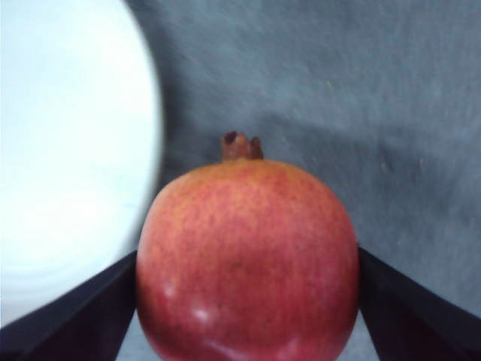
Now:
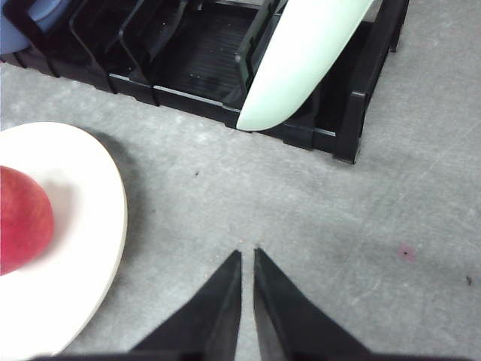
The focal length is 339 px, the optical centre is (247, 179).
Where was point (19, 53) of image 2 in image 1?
out of view
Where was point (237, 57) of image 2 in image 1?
out of view
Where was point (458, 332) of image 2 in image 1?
out of view
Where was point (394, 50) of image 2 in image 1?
out of view
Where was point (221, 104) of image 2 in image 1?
out of view
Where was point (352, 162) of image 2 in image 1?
out of view
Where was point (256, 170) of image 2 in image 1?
out of view
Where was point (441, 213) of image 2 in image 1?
out of view
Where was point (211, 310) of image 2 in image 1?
on the gripper
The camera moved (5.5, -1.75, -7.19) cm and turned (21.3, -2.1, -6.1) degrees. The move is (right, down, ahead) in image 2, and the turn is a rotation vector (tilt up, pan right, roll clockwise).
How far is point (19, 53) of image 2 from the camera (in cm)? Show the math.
Same point in image 1: out of view, so can't triangulate
Depth by eye ≈ 34.0 cm
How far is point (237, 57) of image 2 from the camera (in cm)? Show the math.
Same point in image 1: out of view, so can't triangulate
Depth by eye ≈ 21.2 cm
